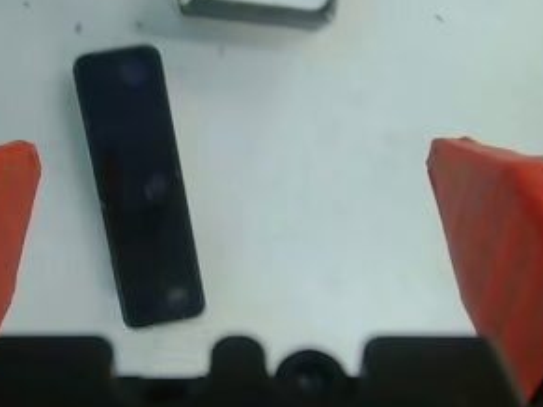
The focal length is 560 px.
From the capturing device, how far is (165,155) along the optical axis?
173 mm

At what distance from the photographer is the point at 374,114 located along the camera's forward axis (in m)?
0.196

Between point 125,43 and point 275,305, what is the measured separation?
0.104 metres

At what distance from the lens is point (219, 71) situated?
0.187 metres

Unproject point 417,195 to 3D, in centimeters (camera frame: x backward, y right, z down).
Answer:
(-20.2, 5.1, -0.3)

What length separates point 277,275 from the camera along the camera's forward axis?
0.199 meters

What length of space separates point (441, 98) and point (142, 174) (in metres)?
0.106

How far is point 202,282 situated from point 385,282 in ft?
0.217

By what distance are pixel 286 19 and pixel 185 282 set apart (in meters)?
0.089

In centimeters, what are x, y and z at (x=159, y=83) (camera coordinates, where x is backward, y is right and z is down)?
(-17.0, -3.5, -3.7)

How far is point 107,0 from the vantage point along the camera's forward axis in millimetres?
178

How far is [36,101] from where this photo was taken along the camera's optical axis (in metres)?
0.179

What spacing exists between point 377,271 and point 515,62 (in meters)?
0.087

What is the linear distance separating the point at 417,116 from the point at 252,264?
0.253ft

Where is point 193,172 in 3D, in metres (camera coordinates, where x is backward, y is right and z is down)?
(-0.190, -0.027, -0.011)

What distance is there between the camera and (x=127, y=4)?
7.07 inches

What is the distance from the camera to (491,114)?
20.2 centimetres

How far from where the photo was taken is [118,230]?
175 millimetres
